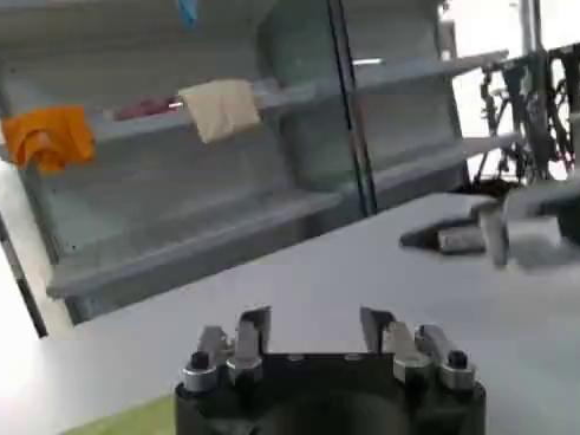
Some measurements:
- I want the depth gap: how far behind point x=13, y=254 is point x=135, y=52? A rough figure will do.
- Approximately 0.5 meters
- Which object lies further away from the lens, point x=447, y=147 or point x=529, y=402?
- Point x=447, y=147
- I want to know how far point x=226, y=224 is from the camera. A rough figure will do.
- Approximately 1.2 meters
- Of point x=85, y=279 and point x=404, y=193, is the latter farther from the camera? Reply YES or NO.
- YES
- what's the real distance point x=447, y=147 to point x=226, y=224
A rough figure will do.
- Approximately 1.2 meters
